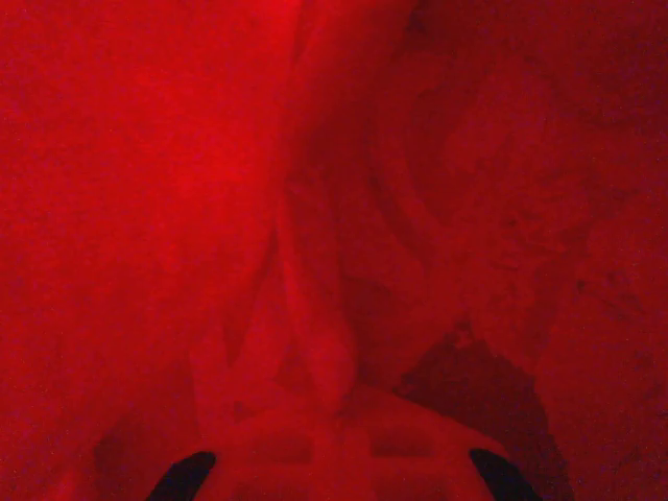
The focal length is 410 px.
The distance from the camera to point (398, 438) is 7.1 centimetres.
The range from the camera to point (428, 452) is 6.5 centimetres.
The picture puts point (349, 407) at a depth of 7.7 centimetres.
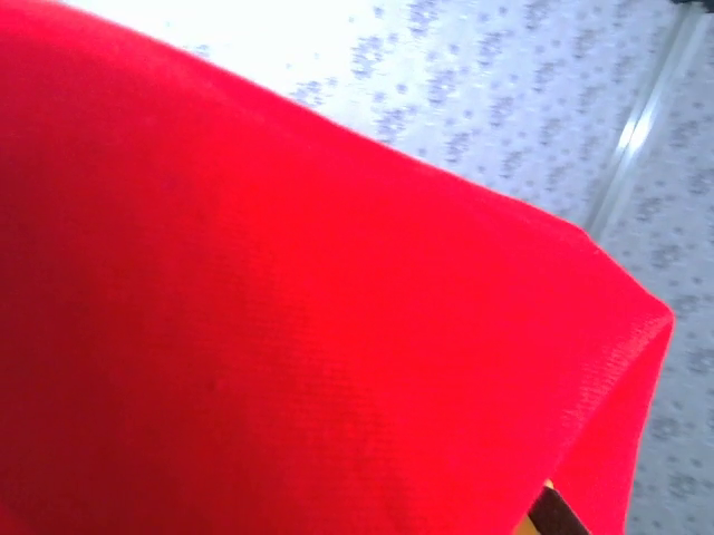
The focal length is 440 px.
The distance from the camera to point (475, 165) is 62.6 centimetres.
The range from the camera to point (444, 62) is 53.4 centimetres.
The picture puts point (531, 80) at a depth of 61.4 centimetres.
